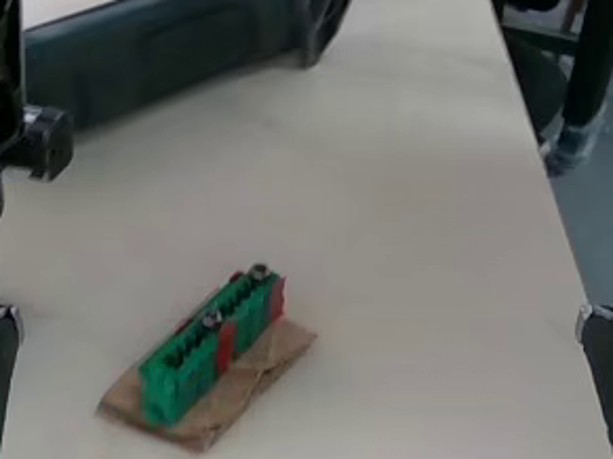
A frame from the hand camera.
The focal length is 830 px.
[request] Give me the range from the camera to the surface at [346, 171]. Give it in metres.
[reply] 0.282 m
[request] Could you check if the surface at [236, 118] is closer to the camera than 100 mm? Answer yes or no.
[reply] no
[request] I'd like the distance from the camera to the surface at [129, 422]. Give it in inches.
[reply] 7.2 in
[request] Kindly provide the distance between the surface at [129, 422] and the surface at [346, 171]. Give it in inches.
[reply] 5.1 in
